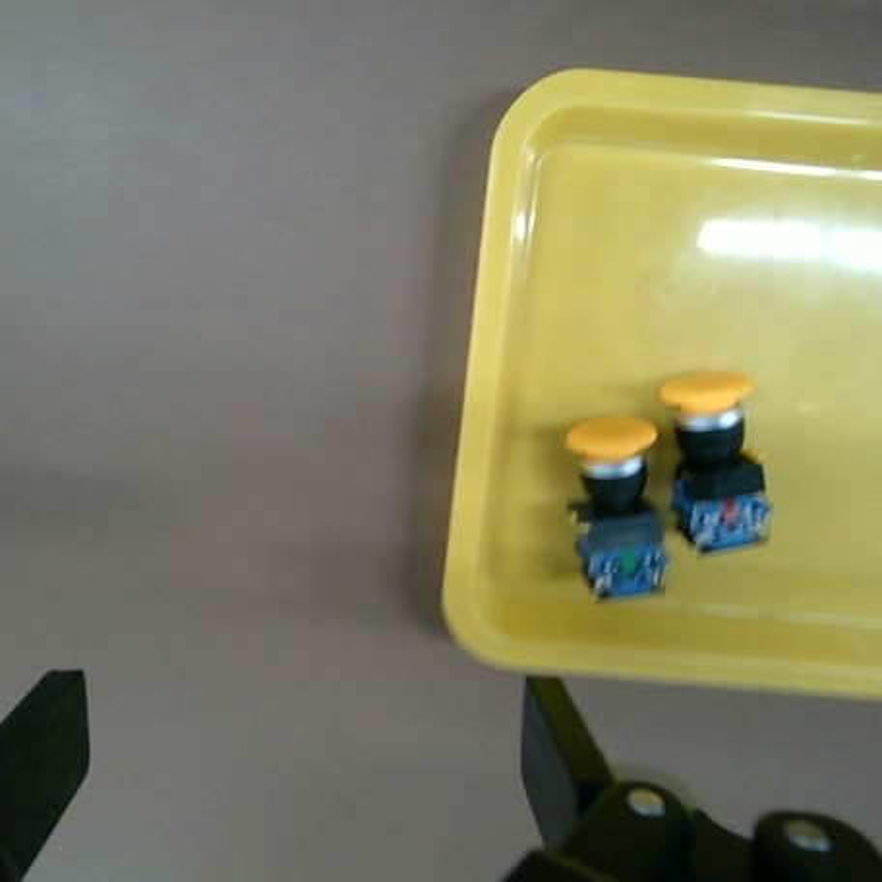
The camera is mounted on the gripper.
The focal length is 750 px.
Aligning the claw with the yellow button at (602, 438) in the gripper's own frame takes 0.119 metres right and 0.032 metres up.
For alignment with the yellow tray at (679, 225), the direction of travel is right.
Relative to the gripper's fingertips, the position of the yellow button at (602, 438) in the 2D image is higher.
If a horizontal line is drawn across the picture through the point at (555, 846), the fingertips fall above it.
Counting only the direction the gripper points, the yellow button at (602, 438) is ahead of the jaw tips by 0.171 metres.
